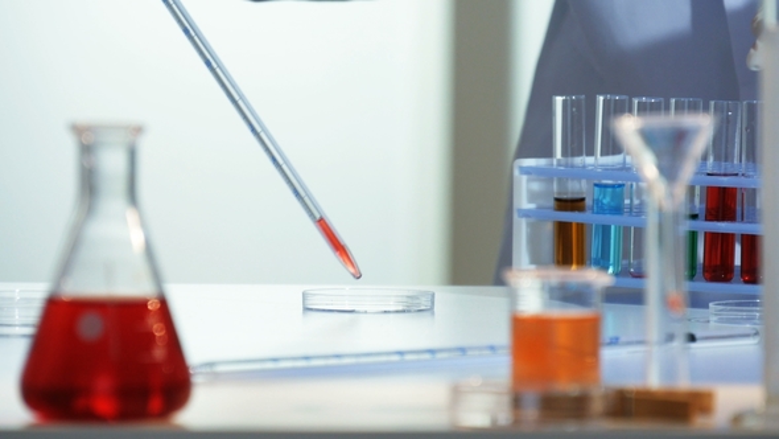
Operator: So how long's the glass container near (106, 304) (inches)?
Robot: 5.8 inches
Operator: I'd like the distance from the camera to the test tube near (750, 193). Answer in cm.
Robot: 138.2 centimetres
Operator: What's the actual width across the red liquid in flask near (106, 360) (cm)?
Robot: 7.7 centimetres
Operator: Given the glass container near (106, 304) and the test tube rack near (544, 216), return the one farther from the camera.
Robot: the test tube rack
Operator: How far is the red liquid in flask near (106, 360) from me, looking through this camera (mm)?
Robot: 894 millimetres
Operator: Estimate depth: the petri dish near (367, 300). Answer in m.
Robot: 1.306 metres
